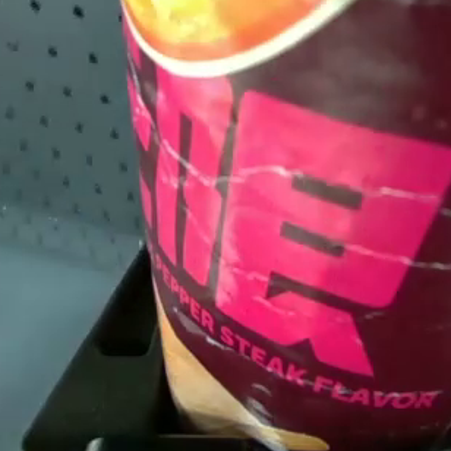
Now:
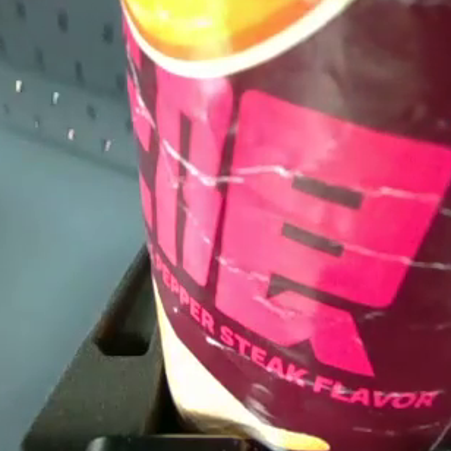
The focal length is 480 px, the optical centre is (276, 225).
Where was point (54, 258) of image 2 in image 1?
[7, 321]
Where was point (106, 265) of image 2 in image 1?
[46, 322]
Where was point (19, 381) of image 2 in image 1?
out of view
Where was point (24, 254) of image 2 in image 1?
out of view
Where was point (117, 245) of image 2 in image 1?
[54, 306]
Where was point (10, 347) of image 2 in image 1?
out of view
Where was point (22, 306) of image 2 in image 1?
out of view
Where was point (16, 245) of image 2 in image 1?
out of view
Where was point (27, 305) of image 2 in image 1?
out of view
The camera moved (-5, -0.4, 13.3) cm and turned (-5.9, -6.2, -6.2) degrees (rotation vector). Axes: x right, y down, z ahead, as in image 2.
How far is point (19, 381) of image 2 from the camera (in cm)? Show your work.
In image 1: out of view, so can't triangulate
Depth ≈ 24.1 cm
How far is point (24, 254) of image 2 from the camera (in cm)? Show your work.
In image 1: out of view, so can't triangulate
Depth ≈ 29.1 cm
